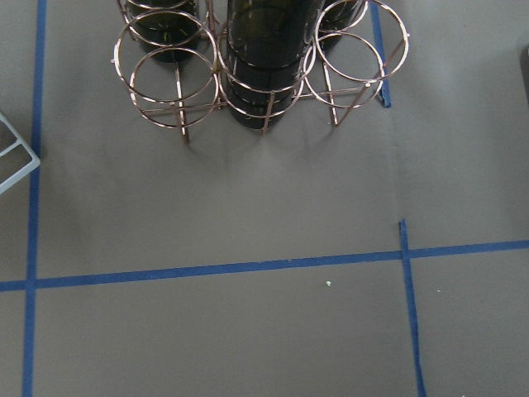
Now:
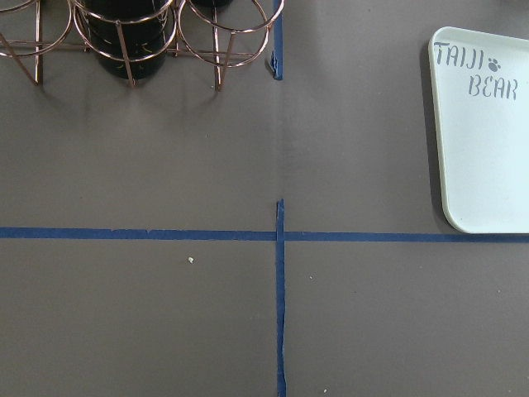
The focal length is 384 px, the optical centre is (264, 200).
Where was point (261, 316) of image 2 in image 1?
[397, 330]
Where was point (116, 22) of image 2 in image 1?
[271, 92]
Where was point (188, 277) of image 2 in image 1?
[328, 299]
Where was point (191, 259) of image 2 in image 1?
[328, 282]
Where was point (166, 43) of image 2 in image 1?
[296, 97]
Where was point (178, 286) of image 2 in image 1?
[321, 307]
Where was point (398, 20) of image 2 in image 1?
[495, 30]
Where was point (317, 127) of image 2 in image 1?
[428, 148]
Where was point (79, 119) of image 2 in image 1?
[221, 168]
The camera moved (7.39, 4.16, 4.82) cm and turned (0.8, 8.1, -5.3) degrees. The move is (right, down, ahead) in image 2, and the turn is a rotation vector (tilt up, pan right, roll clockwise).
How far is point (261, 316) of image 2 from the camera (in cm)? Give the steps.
In image 1: (397, 330)
Lens distortion: small
Corrected for the turn = (397, 330) rotated by (-0.8, -8.1, 5.3) degrees = (327, 340)
Disparity in x = 327 - 261 = 66 px
Pixels from centre = 327 - 264 = 63 px
Depth = (focal length * move right - pixels from centre * move ahead) / disparity = (384 * 7.39 - 63 * 4.82) / 66 = (2837.76 - 303.66) / 66 = 2534.1 / 66 = 38.4 cm
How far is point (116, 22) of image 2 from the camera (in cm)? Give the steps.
In image 1: (271, 92)
Lens distortion: small
Corrected for the turn = (271, 92) rotated by (-0.8, -8.1, 5.3) degrees = (226, 96)
Disparity in x = 226 - 116 = 110 px
Pixels from centre = 226 - 264 = -38 px
Depth = (focal length * move right - pixels from centre * move ahead) / disparity = (384 * 7.39 - (-38) * 4.82) / 110 = (2837.76 - (-183.16)) / 110 = 3020.92 / 110 = 27.5 cm
